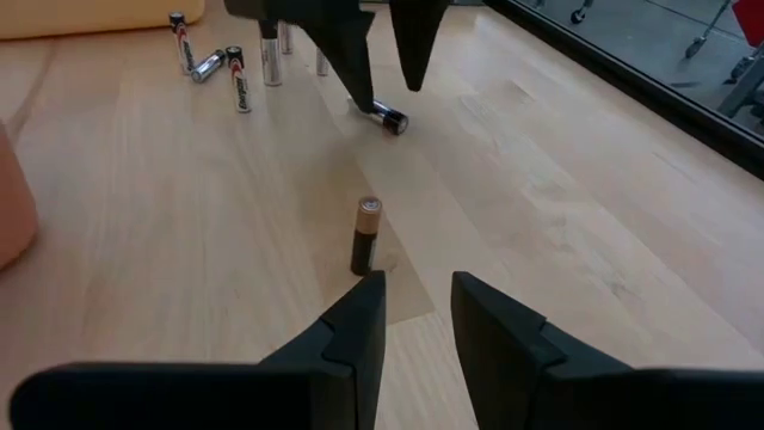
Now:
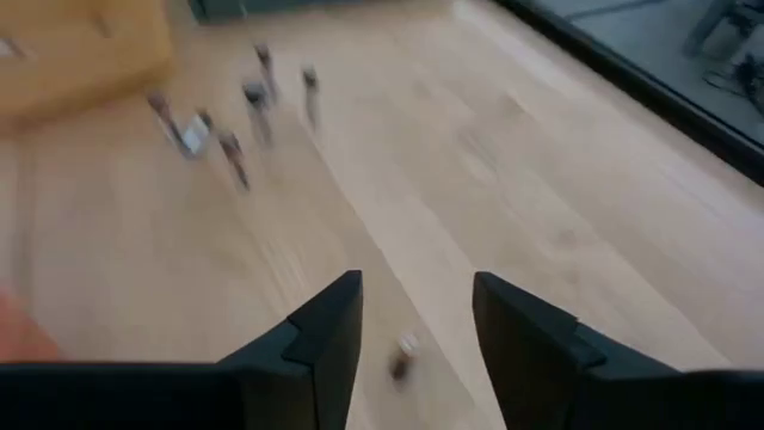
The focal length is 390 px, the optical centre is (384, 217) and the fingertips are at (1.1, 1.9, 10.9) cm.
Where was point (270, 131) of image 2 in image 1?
[279, 72]
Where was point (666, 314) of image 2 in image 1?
[651, 264]
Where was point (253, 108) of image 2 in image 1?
[267, 41]
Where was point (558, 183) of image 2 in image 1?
[552, 149]
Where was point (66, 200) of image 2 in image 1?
[71, 94]
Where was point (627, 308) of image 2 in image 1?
[611, 254]
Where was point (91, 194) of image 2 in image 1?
[96, 93]
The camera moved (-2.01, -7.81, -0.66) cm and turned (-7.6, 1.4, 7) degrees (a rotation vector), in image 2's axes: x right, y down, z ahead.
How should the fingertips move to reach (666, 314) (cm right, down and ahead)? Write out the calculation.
In image 1: (651, 264)
Lens distortion: small
Without the rotation = (651, 264) rotated by (7.6, -1.4, -7) degrees = (637, 180)
Disparity in y = 180 - 314 = -134 px
Pixels from centre = 180 - 217 = -37 px
Depth = (focal length * move down - pixels from centre * move ahead) / disparity = (390 * (-7.81) - (-37) * (-0.66)) / (-134) = (-3045.9 - 24.42) / (-134) = -3070.32 / (-134) = 22.9 cm
Right of the camera ≈ 16.8 cm
Down from the camera ≈ 5.8 cm
From the fingertips = (right, down, depth) - fingertips = (16.8, 5.8, 22.9) - (1.1, 1.9, 10.9) = (15.7, 3.9, 12.0) cm
Is that point where the fingertips would close? no
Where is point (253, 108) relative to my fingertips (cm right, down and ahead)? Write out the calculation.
In image 1: (267, 41)
Lens distortion: small
Without the rotation = (267, 41) rotated by (7.6, -1.4, -7) degrees = (222, -9)
Disparity in y = -9 - 108 = -117 px
Pixels from centre = -9 - 217 = -226 px
Depth = (focal length * move down - pixels from centre * move ahead) / disparity = (390 * (-7.81) - (-226) * (-0.66)) / (-117) = (-3045.9 - 149.16) / (-117) = -3195.06 / (-117) = 27.3 cm
Right of the camera = (x - centre x) * depth / focal length = (253 - 384) * 27.3 / 390 = -9.2 cm
Down from the camera = (y - centre y) * depth / focal length = (108 - 217) * 27.3 / 390 = -7.6 cm
From the fingertips = (right, down, depth) - fingertips = (-9.2, -7.6, 27.3) - (1.1, 1.9, 10.9) = (-10.3, -9.5, 16.4) cm
Is that point where the fingertips would close? no
